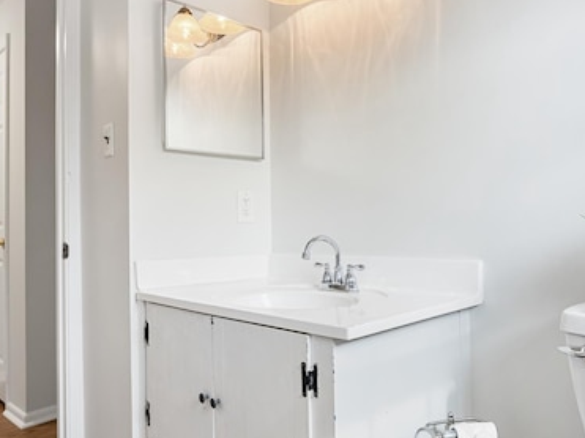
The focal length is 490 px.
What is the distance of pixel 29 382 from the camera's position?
274 cm

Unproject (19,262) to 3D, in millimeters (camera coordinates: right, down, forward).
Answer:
(-1391, 230, 2788)

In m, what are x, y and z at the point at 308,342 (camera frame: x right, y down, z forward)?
(0.04, 0.26, 1.02)

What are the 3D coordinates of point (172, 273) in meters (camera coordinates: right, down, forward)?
(-0.39, 0.18, 1.70)

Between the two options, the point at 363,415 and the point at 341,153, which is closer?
the point at 363,415

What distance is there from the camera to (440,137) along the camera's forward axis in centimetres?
141

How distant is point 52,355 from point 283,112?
195 cm

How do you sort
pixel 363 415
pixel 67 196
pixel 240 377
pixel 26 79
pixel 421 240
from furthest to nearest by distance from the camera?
pixel 26 79, pixel 67 196, pixel 421 240, pixel 240 377, pixel 363 415

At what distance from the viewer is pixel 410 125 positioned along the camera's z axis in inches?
58.5

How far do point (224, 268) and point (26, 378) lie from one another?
158cm

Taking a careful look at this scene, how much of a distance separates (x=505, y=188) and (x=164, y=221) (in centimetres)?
108

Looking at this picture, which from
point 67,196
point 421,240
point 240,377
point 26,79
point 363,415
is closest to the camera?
point 363,415

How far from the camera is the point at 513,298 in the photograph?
4.07 feet

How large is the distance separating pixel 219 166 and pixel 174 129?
0.21 meters

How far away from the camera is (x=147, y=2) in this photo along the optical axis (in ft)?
5.55

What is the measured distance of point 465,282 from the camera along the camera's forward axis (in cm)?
132

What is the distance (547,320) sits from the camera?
118 cm

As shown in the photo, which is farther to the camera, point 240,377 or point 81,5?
point 81,5

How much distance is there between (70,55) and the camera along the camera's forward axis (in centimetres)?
193

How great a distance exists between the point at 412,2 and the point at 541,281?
921 mm

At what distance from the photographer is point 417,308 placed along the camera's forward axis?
1146 millimetres

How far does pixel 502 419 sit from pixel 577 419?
202 mm

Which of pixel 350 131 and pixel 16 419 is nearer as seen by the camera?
pixel 350 131
